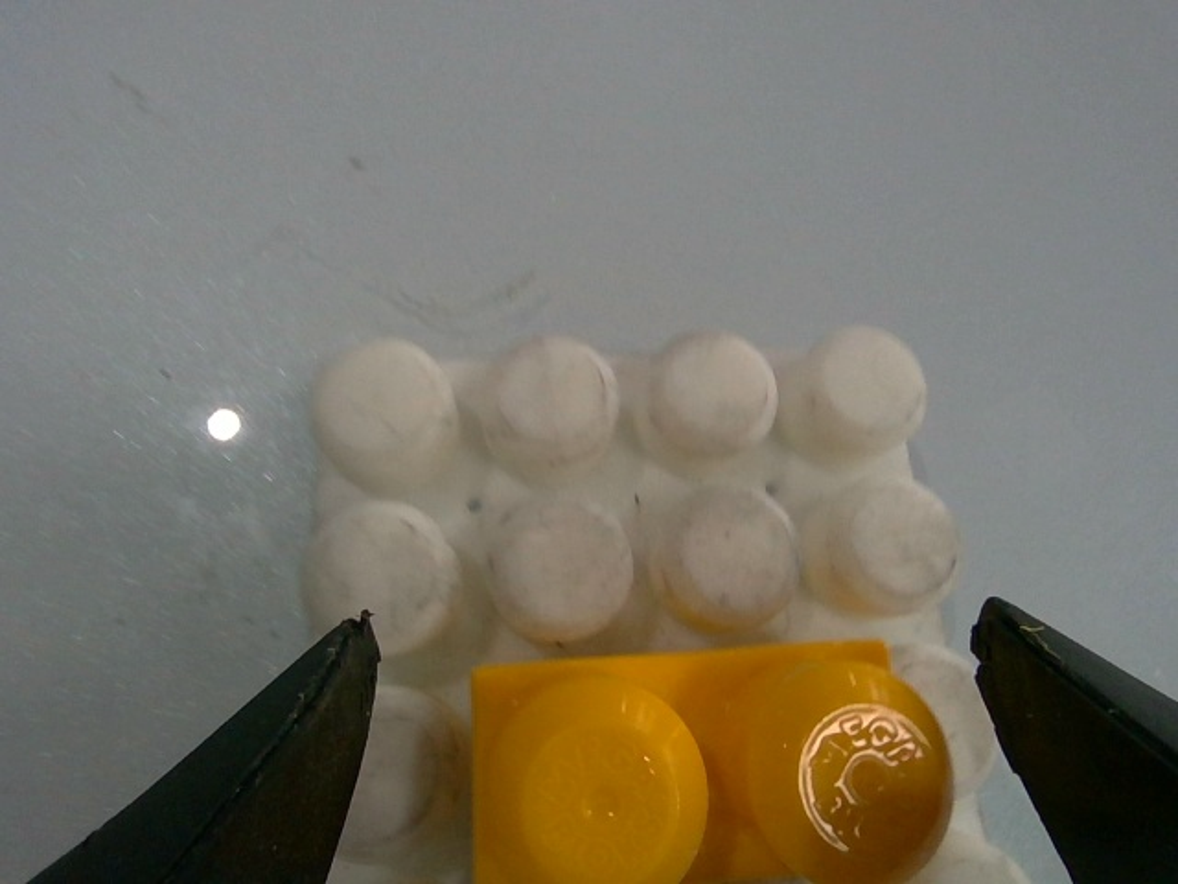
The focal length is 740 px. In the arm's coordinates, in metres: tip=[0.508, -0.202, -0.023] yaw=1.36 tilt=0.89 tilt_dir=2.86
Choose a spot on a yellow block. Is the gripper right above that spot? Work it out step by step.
Yellow block: pixel (709, 767)
Going straight down, the gripper lands at: (614, 639)
Gap right in the picture ≈ 0.009 m
Gap up in the picture ≈ -0.021 m
Picture right, in the arm's axes = (cos(yaw), sin(yaw)) = (cos(1.36), sin(1.36)) = (0.209, 0.978)
Picture up, in the arm's axes = (-sin(yaw), cos(yaw)) = (-0.978, 0.209)
Move = gap right × picture right + gap up × picture up = 0.009 × (0.209, 0.978) + (-0.021) × (-0.978, 0.209) = (0.022, 0.004) m
Goal = tip + move = (0.508, -0.202) + (0.022, 0.004) = (0.530, -0.198) m
Distance to move = √(0.022² + 0.004²) = 0.022 m
Lined up (within 0.02 m)? 0.022 ≥ 0.02, so no
